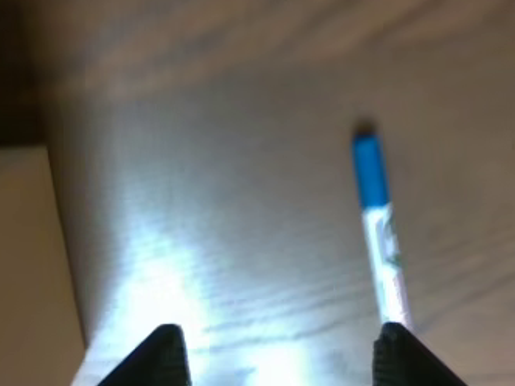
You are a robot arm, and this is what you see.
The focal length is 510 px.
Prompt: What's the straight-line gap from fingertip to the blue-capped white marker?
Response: 185 millimetres

